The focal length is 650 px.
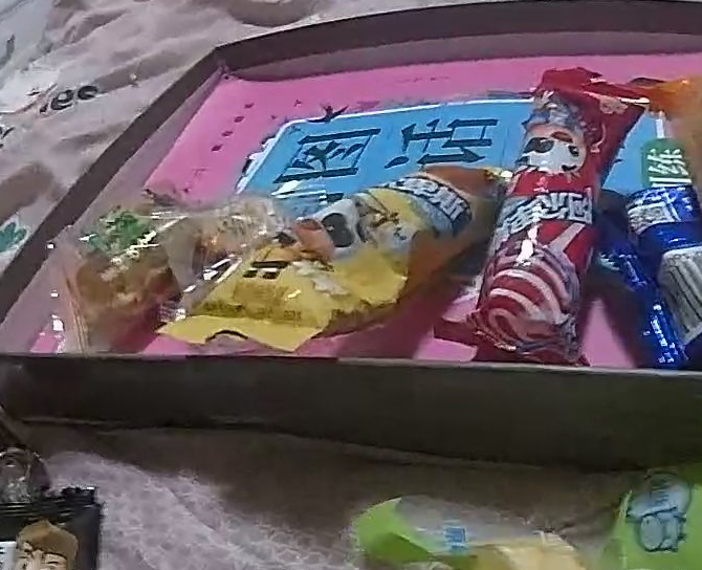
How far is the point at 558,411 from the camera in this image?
12.2cm

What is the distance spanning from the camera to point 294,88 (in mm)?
329

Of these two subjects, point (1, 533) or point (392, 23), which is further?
point (392, 23)

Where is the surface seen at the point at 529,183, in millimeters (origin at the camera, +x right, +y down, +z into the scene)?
(46, -28, 163)

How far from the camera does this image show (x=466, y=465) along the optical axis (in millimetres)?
142

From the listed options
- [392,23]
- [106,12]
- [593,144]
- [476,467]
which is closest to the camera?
[476,467]

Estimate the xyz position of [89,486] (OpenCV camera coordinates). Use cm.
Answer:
(-7.9, 5.5, 17.3)

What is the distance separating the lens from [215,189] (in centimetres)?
27.8

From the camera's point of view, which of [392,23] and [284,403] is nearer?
[284,403]

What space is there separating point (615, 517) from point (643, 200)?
0.082 m

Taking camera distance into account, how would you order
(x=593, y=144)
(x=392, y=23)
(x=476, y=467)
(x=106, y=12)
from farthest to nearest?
(x=106, y=12)
(x=392, y=23)
(x=593, y=144)
(x=476, y=467)

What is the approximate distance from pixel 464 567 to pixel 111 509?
10.6 cm

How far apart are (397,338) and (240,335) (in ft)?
0.157

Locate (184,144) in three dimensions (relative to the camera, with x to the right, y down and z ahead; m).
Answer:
(-0.085, -0.073, 0.314)

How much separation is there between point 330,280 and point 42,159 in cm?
28.8

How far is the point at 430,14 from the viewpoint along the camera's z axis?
302 millimetres

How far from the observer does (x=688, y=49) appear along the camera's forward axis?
257 millimetres

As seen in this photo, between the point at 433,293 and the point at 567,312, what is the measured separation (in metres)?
0.041

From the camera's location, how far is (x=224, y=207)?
0.195 meters

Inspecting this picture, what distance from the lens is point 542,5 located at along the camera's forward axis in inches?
11.02

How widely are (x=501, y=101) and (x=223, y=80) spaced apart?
163 millimetres

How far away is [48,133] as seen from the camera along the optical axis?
38.6cm

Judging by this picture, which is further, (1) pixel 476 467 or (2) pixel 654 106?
(2) pixel 654 106
